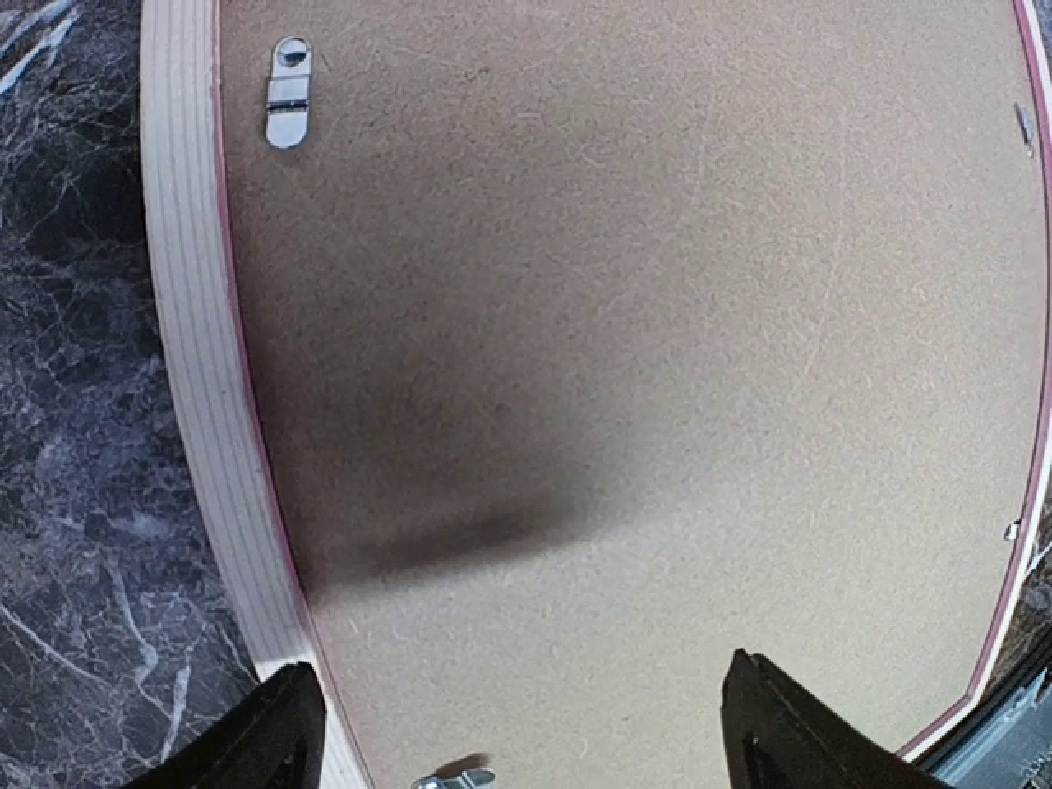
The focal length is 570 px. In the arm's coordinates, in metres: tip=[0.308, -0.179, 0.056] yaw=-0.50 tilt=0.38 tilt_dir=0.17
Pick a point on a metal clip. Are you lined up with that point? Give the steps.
Metal clip: pixel (293, 61)
Going straight down, the gripper lands at: (485, 617)
Gap right in the picture ~ -0.034 m
Gap up in the picture ~ 0.116 m
Picture right, in the arm's axes = (cos(yaw), sin(yaw)) = (cos(-0.50), sin(-0.50)) = (0.878, -0.479)
Picture up, in the arm's axes = (-sin(yaw), cos(yaw)) = (0.479, 0.878)
Move = gap right * picture right + gap up * picture up = -0.034 * (0.878, -0.479) + 0.116 * (0.479, 0.878) = (0.026, 0.118) m
Goal = tip + move = (0.308, -0.179) + (0.026, 0.118) = (0.334, -0.061) m
Length of the move = sqrt(0.026**2 + 0.118**2) = 0.121 m
Lined up (within 0.02 m)? 0.121 >= 0.02, so no
